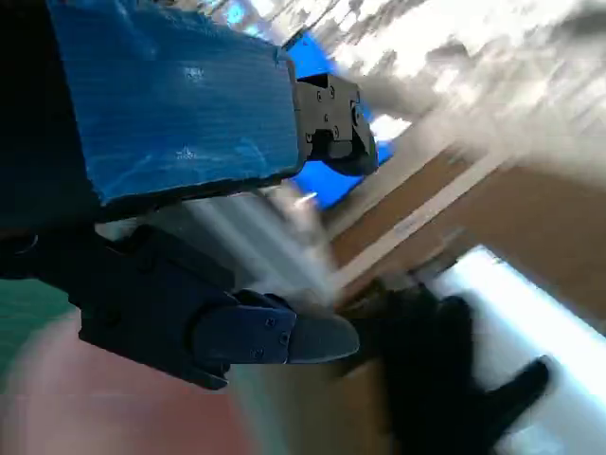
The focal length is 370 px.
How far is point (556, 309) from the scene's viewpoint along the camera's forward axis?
219.5 cm

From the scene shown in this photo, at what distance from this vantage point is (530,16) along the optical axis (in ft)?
8.618

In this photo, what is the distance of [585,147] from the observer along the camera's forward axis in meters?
2.959

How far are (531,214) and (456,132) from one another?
4.437 feet

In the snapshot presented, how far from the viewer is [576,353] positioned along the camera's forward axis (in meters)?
1.982

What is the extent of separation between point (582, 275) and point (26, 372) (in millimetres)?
2753

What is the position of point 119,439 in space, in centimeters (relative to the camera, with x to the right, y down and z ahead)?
(-15.5, 17.9, 31.4)

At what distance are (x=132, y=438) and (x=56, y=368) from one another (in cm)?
8.8

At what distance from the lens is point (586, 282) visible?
2.197 meters

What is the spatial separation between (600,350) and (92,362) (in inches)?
95.35

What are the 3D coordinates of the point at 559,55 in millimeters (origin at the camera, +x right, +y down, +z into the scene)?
(1877, -1272, 2682)

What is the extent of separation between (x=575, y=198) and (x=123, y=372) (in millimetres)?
3190

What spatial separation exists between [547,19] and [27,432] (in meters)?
3.370

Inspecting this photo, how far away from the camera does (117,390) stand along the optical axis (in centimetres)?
32.8

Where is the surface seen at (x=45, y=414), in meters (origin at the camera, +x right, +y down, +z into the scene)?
(-0.193, 0.139, 0.277)

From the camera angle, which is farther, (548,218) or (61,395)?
(548,218)

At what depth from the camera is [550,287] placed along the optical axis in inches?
91.44

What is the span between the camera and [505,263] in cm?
267.6

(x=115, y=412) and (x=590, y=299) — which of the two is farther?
(x=590, y=299)

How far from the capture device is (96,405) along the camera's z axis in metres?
0.309

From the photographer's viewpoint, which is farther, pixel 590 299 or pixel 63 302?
pixel 590 299
